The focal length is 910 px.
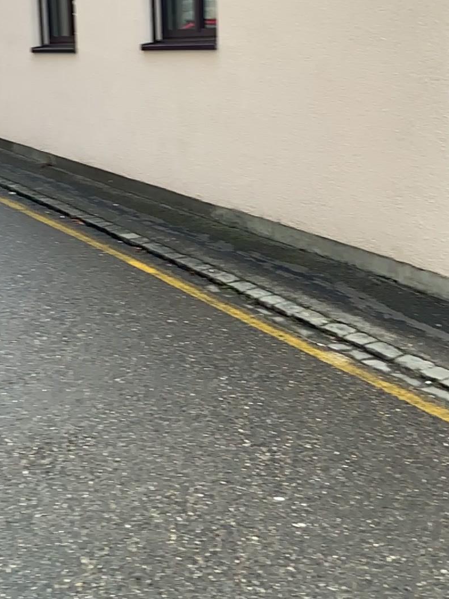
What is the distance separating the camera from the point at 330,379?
418 cm

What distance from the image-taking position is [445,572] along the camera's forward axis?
2779 millimetres

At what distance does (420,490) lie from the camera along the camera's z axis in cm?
324

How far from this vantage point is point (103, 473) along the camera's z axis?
3.25 meters

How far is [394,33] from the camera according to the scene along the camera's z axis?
4921 mm

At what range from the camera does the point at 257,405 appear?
388cm

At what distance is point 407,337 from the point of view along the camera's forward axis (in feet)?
15.4

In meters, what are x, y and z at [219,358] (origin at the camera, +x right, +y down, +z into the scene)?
(-0.03, 0.28, 4.38)

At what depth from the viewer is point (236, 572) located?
273 centimetres

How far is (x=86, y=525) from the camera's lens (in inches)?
115
